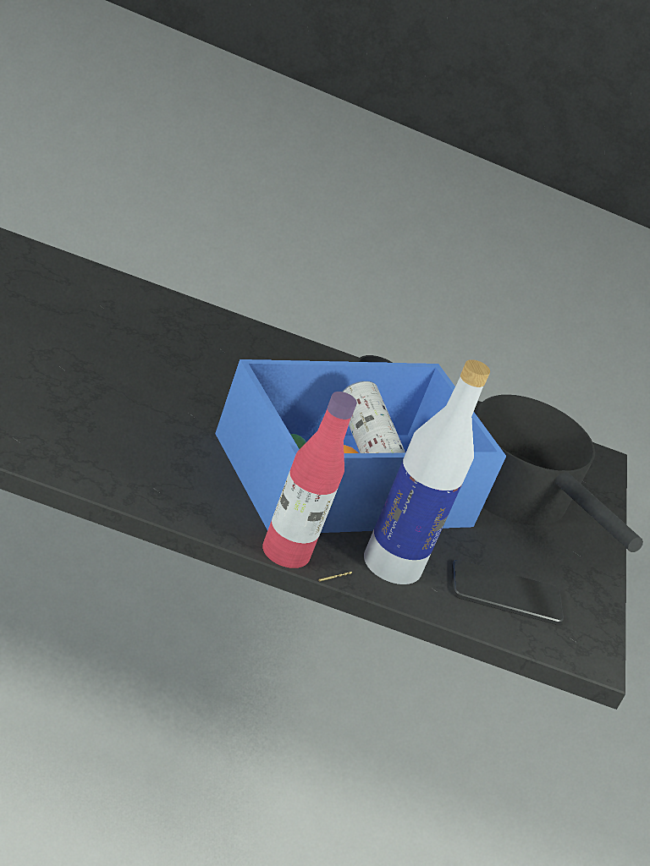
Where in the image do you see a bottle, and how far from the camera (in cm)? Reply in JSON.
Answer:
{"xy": [426, 485], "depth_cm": 183.1}

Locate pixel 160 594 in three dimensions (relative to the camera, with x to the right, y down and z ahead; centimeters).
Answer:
(-31.3, 30.6, 297.7)

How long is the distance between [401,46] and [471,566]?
342.7 centimetres

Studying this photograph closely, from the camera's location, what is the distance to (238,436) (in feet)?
6.538

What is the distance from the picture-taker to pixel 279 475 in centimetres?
189.3

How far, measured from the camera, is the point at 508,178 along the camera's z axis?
5129 mm

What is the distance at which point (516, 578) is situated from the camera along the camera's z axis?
1.984 meters

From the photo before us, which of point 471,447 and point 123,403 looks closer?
point 471,447

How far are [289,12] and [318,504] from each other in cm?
363.0

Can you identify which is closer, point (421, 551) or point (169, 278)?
point (421, 551)

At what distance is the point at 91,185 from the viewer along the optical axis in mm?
4211

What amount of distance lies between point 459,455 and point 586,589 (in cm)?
33.0

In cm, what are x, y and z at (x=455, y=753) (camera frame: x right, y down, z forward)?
(23.9, 58.8, 287.1)

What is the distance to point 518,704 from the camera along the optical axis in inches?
119.46

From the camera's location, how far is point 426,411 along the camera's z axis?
7.037 ft

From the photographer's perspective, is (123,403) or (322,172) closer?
(123,403)

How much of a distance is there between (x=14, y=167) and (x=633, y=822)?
7.765ft

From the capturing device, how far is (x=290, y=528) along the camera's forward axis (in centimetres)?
184.5
